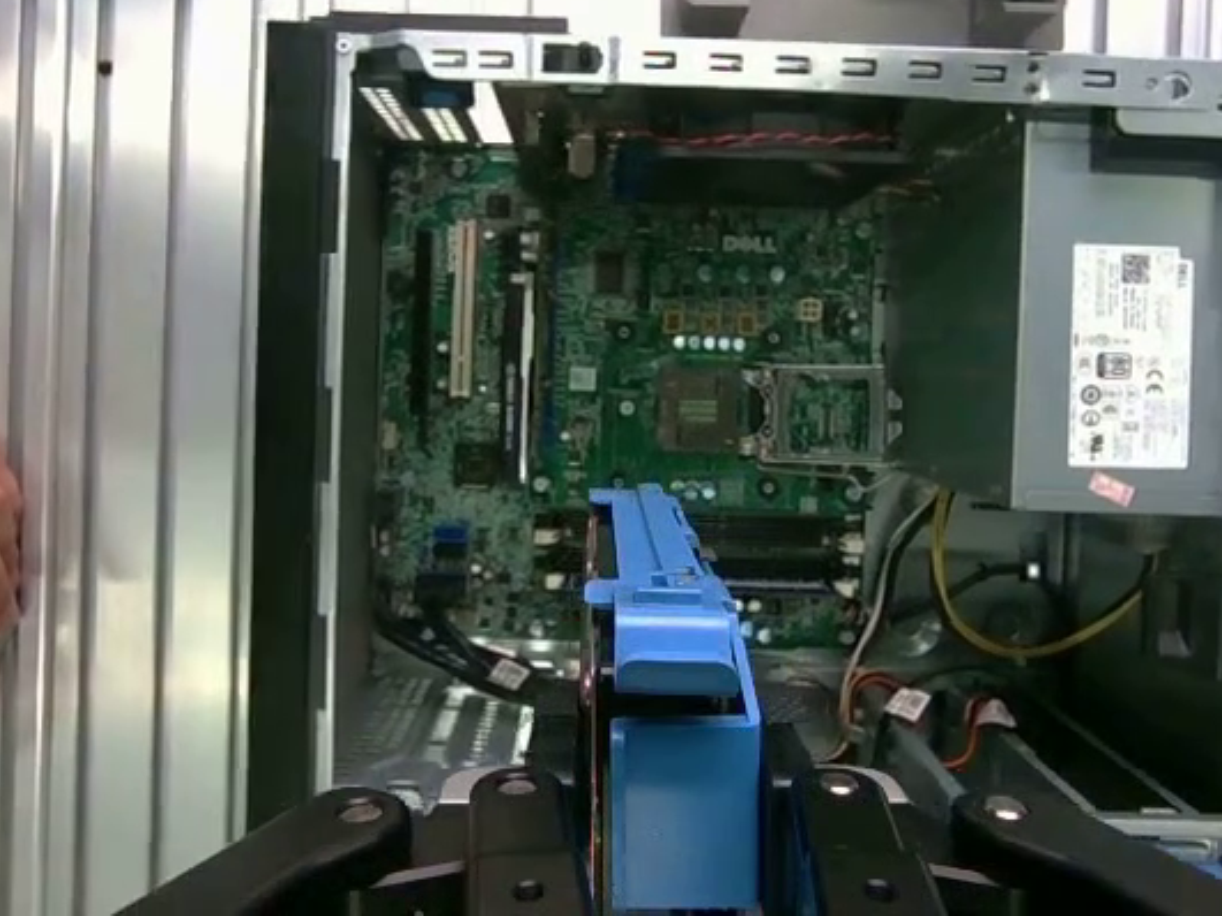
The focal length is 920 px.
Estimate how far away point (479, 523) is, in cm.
45.6
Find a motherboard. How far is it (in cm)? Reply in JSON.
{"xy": [585, 334], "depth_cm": 45.7}
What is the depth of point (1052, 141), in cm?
31.7
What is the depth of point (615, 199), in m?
0.454
